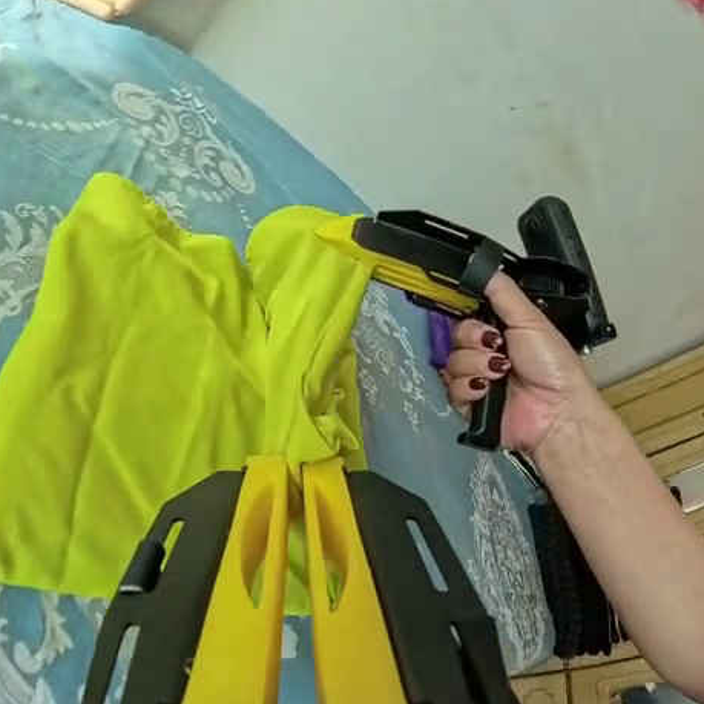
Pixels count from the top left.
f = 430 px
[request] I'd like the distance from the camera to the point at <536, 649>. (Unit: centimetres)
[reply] About 74.0 cm from the camera.
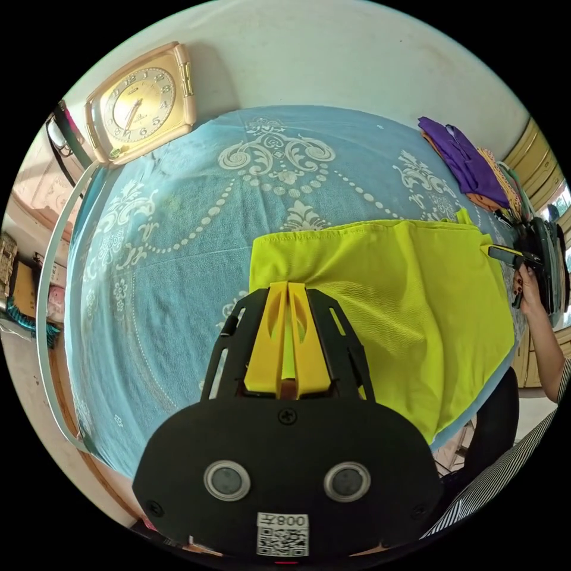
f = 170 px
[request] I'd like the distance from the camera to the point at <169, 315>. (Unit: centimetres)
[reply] About 21.4 cm from the camera.
